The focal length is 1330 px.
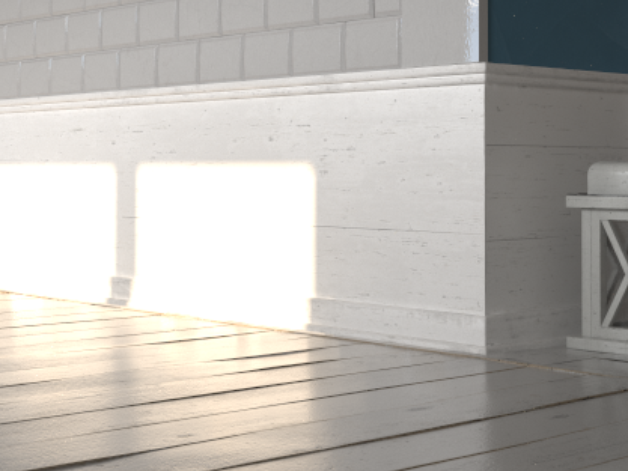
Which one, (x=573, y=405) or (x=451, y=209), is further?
(x=451, y=209)

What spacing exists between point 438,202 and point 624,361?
52 cm

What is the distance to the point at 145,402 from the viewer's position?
2216 mm

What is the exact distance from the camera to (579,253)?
2.92 m

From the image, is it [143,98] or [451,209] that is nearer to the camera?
[451,209]

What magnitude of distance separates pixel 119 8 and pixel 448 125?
131cm

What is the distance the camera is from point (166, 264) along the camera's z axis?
3.62 metres

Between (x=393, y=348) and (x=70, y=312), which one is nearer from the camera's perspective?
(x=393, y=348)

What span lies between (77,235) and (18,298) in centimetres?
25

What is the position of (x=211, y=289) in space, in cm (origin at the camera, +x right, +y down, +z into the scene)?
(-26, 13, 344)

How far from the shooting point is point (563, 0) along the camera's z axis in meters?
2.86

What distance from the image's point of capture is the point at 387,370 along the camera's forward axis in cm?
253

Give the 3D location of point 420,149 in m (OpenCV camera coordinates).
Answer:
(0.23, -0.18, 2.86)

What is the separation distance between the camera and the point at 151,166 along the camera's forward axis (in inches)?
144

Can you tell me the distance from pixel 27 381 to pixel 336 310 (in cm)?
83

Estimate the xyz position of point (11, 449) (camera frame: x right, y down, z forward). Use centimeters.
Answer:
(-40, 28, 186)

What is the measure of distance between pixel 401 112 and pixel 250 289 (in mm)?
686

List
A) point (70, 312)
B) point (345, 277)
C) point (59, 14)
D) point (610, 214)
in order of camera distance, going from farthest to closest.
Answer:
point (59, 14) > point (70, 312) > point (345, 277) > point (610, 214)

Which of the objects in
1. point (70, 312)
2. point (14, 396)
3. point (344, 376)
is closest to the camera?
point (14, 396)

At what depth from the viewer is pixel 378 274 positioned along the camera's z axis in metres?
2.97

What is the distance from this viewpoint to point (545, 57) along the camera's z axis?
2.83 meters

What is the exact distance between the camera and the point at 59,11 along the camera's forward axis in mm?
3984

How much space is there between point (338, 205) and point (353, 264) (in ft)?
0.47
